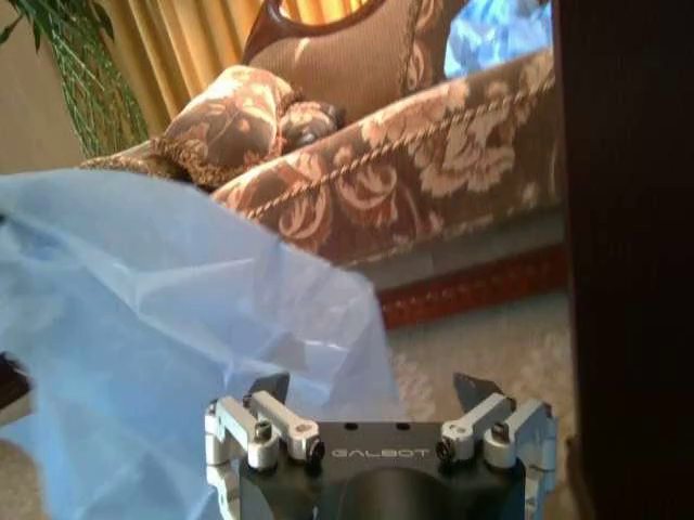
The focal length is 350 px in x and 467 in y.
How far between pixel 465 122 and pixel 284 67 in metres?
1.15

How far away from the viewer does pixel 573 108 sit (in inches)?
15.31

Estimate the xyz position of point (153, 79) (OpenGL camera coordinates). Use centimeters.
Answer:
(-136.9, 97.9, -243.8)

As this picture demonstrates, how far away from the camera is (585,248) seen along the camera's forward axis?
1.430 feet

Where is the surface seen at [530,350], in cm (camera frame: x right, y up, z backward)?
(42.3, -14.7, -82.3)

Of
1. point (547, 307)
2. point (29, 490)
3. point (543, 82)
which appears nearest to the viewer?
point (543, 82)

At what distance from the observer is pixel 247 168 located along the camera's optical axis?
101.6 cm

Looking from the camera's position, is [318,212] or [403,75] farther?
[403,75]

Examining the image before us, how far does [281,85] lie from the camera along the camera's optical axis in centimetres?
147.4

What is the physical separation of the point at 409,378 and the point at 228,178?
0.64 meters

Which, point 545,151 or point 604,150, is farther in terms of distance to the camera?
point 545,151

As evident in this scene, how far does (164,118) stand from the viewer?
251.9cm

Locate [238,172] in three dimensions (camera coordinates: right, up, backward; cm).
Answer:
(-31.7, 20.0, -99.7)

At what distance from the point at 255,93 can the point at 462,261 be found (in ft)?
2.69

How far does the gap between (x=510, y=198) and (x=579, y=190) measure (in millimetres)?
300

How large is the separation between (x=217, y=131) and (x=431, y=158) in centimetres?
61.4

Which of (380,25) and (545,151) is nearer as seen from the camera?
(545,151)

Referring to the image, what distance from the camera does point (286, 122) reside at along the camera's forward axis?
4.378 feet

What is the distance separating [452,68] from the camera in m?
1.02

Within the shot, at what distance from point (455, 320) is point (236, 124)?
759 millimetres

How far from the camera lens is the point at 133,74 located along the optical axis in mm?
2415

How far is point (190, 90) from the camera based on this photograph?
247.0 centimetres

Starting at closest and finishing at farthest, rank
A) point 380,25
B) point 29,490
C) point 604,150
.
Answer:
1. point 604,150
2. point 29,490
3. point 380,25
